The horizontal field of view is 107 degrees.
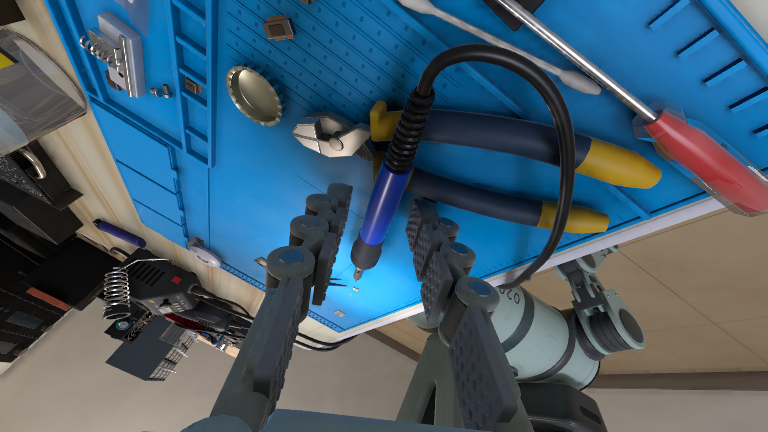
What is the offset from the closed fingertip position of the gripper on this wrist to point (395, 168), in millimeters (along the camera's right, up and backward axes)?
(7, 24, 32)

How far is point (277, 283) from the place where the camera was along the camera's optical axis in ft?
0.284

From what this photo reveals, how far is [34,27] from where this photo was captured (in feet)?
0.578

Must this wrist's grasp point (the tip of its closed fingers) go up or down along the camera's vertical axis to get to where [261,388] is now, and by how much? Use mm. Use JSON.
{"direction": "down", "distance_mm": 31}

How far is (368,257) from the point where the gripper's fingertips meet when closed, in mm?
50

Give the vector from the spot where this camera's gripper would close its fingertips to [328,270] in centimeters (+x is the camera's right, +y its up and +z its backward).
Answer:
(-1.8, -1.4, 4.9)

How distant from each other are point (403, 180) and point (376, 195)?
0.73 inches

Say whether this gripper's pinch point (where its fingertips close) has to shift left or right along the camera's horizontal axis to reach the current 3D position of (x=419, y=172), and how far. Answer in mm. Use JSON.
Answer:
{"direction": "right", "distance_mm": 20}

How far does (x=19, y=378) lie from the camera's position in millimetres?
1626

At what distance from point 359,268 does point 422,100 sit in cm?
14.2

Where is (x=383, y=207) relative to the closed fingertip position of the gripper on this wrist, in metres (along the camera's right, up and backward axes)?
(0.002, 0.009, 0.008)

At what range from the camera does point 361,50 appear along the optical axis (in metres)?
0.116

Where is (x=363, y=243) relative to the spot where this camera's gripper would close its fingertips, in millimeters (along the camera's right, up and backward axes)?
(-11, -13, -30)

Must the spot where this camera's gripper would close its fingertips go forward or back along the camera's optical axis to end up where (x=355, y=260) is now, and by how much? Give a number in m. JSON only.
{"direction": "forward", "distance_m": 0.053}

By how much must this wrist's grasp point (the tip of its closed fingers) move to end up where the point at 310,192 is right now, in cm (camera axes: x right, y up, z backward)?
(-4.9, 2.1, -4.8)

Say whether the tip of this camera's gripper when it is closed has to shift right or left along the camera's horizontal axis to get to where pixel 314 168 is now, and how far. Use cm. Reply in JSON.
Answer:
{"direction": "left", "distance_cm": 4.2}

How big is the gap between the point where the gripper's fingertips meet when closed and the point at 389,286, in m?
0.127

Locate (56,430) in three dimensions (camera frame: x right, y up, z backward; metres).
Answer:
(-1.842, -1.207, -1.602)

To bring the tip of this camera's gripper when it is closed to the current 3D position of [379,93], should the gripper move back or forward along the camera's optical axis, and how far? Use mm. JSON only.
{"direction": "back", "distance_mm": 23}
